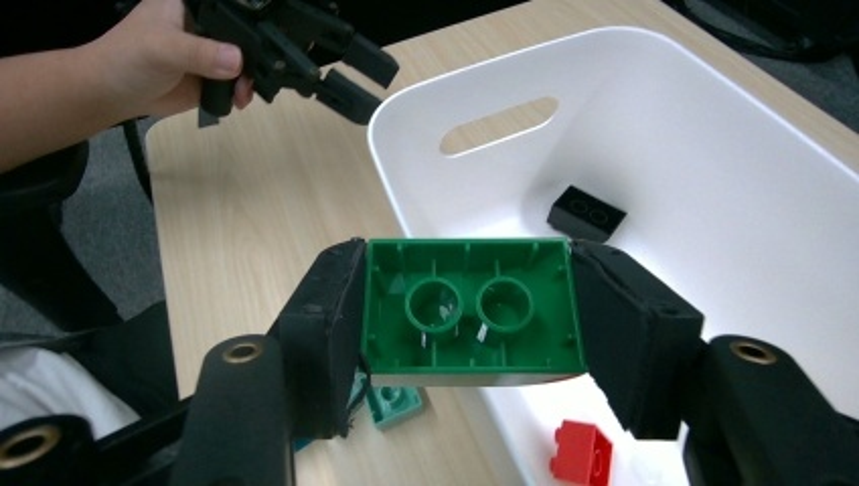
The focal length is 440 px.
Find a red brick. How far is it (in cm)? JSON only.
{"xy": [582, 450], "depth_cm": 23.8}
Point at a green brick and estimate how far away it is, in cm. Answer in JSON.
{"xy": [466, 304], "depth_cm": 9.9}
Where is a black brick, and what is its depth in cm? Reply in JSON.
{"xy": [586, 213], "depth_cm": 32.4}
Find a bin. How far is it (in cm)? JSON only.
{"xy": [710, 152], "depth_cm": 24.1}
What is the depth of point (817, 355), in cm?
22.6
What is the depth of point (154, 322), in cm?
41.5
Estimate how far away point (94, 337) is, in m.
0.41
